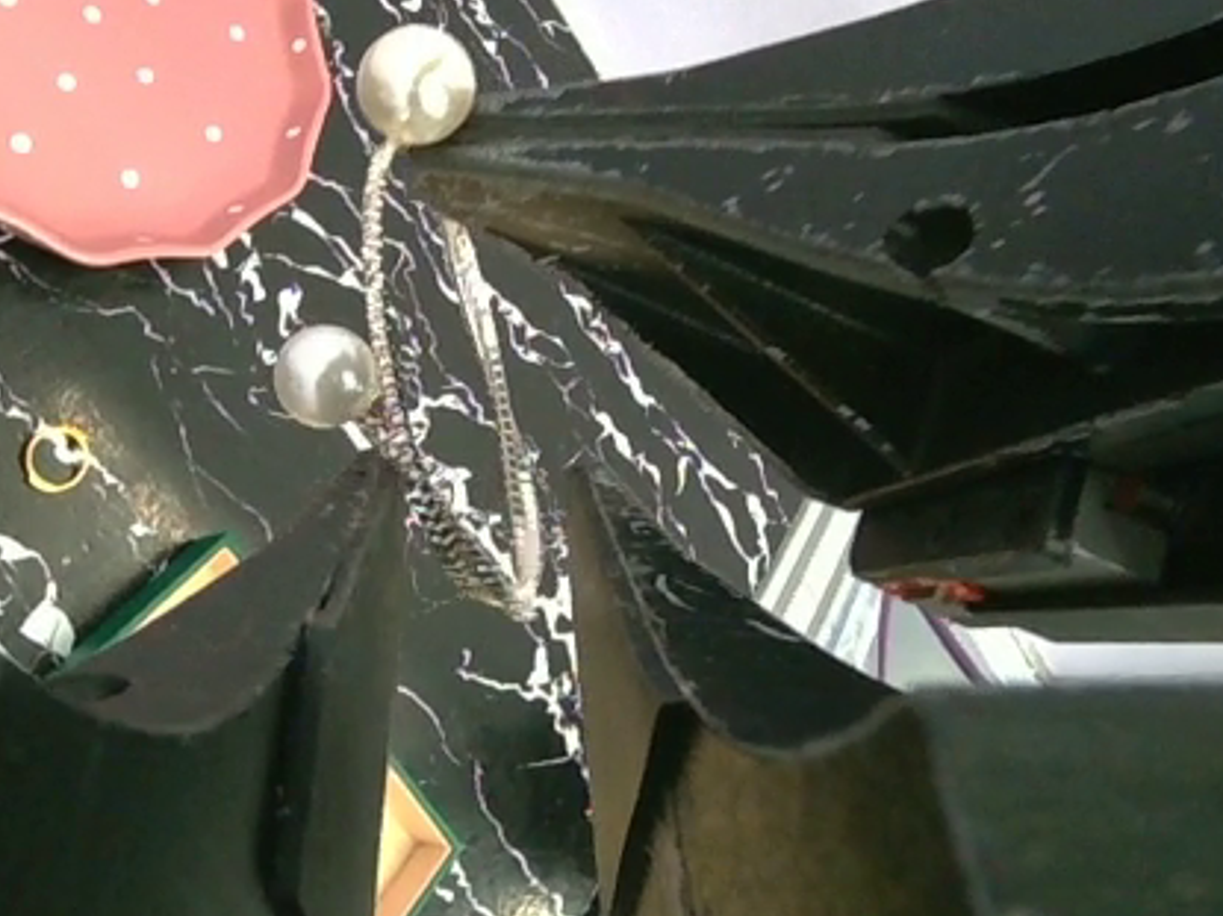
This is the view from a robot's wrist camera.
how wide would u say the pearl bead at column 414, row 75 is
Give it in mm. Side to side, the width of the pearl bead at column 414, row 75 is about 15 millimetres.
quick check: the pink plate or the pearl bead at column 414, row 75 closer to cam? Between the pink plate and the pearl bead at column 414, row 75, the one more in the foreground is the pearl bead.
What's the straight distance from the pearl bead at column 414, row 75 over to the pink plate at column 72, row 22 (mm)? The real-world distance between the pearl bead at column 414, row 75 and the pink plate at column 72, row 22 is approximately 330 millimetres.
